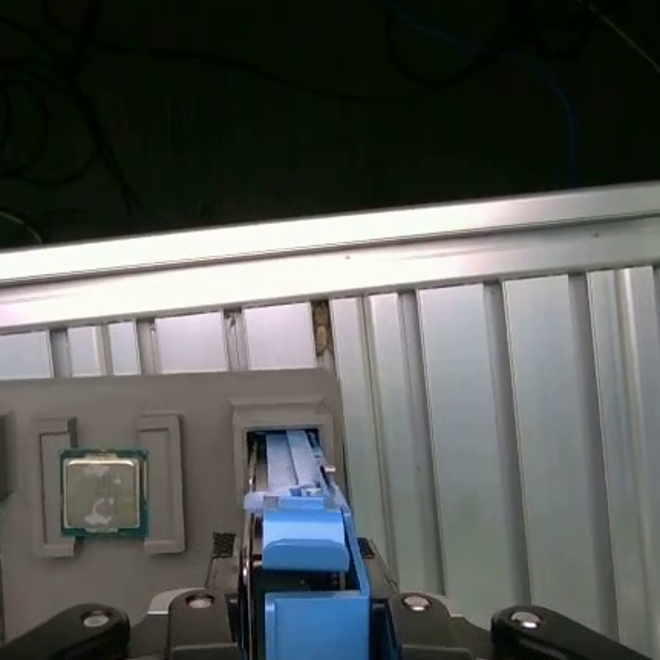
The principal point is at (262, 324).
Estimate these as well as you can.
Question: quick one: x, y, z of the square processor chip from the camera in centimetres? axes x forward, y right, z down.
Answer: 25.8, -6.8, 7.2

